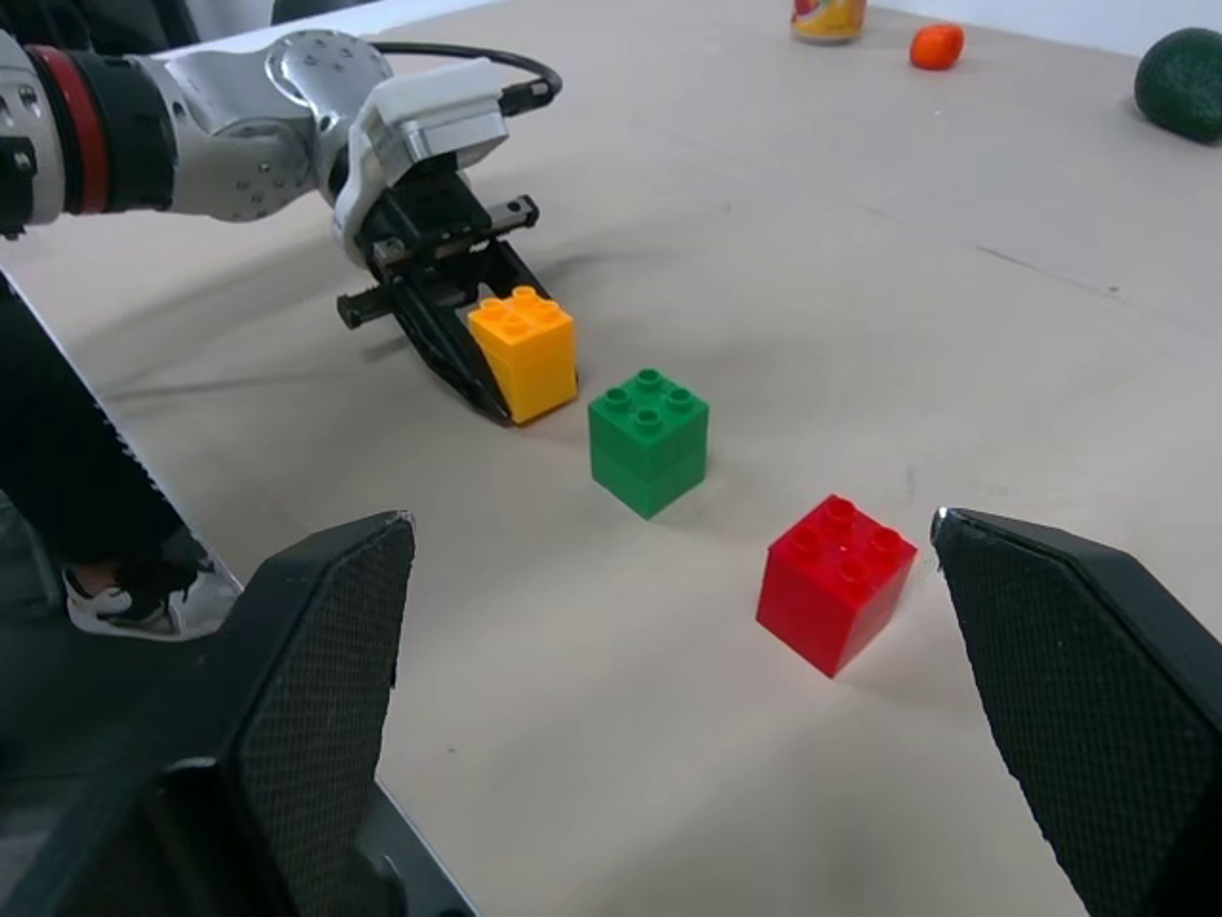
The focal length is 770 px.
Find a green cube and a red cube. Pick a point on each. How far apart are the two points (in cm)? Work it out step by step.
Green cube: at (646, 421), depth ≈ 25.0 cm
Red cube: at (837, 568), depth ≈ 20.4 cm
Gap in the image plane ≈ 6.4 cm
Depth gap = 25.0 − 20.4 = 4.6 cm
Straight-line distance = √(gap in the image plane² + depth gap²) = √(6.4² + 4.6²) = 7.9 cm
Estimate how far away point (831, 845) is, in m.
0.19
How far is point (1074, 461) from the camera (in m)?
0.28
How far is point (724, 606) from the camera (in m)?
0.24
